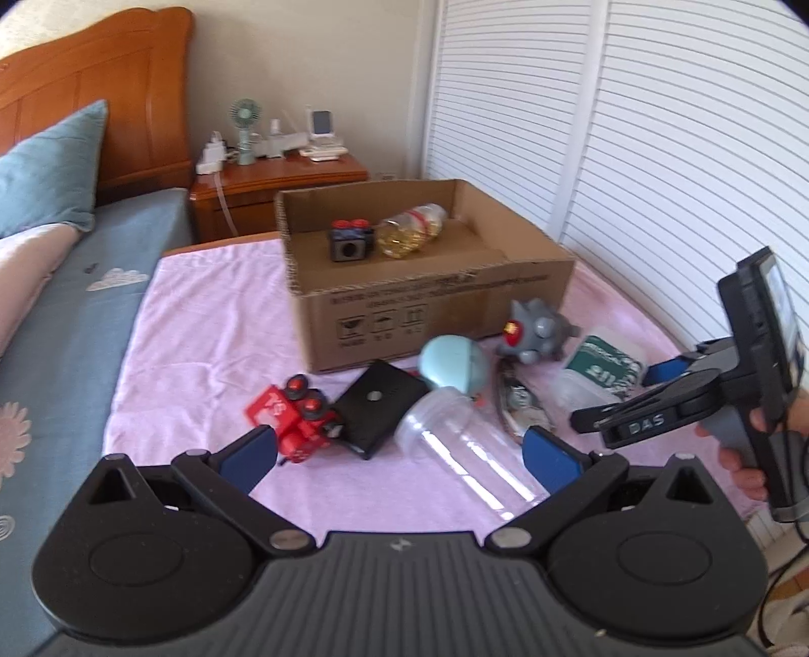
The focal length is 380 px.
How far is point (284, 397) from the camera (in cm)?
23.1
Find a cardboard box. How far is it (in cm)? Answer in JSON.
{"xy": [377, 307], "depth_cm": 26.8}
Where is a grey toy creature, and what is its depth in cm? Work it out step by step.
Pixel: (535, 334)
Opposite edges: (531, 363), (549, 306)
Span in pixels = √((549 - 531)² + (363 - 306)²) = 60 px
Actual span ≈ 4.9 cm
Distance = focal length · actual span / span in pixels = 380 · 4.9 / 60 = 31.0 cm
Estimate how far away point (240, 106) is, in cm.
86.9
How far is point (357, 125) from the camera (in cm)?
119.6
